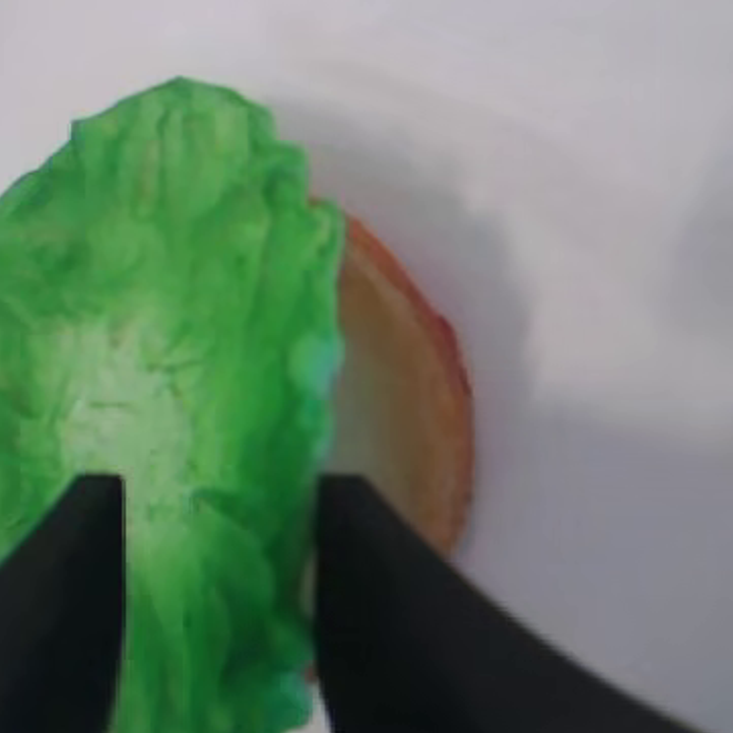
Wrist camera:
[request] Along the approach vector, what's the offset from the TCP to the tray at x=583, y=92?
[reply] 72mm.
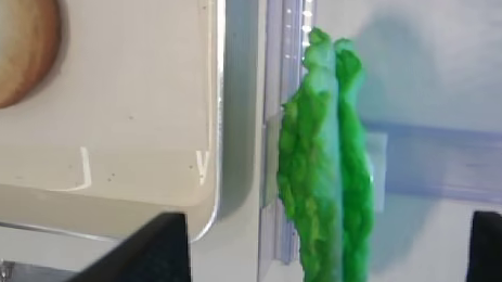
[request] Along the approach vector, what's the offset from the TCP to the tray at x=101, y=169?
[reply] 141mm.
